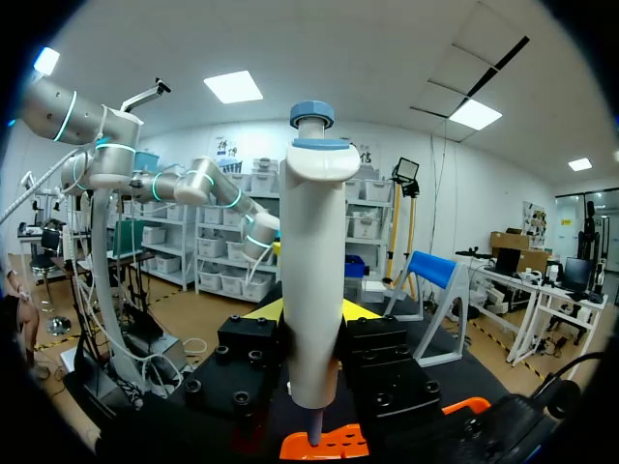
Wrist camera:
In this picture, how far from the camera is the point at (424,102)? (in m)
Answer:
1.872 metres
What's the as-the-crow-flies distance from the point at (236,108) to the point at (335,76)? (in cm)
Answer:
152.0 centimetres
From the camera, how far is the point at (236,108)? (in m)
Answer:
2.439 metres
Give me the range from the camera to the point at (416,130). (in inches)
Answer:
103.2 inches
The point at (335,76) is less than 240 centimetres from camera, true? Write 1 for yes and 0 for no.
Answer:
1
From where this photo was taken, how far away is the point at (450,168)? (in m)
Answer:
2.587 metres
